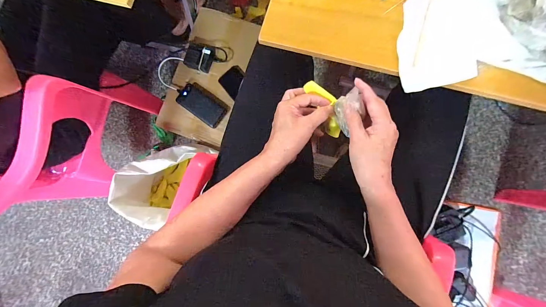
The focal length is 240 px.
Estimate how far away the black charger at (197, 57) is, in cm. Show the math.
Edges: (186, 50), (214, 59)
Real span ~ 9.3 cm
Span in pixels = sqrt((214 - 186)**2 + (59 - 50)**2) = 29 px
Depth = focal length * real span / span in pixels = 240 * 9.3 / 29 = 77.0 cm
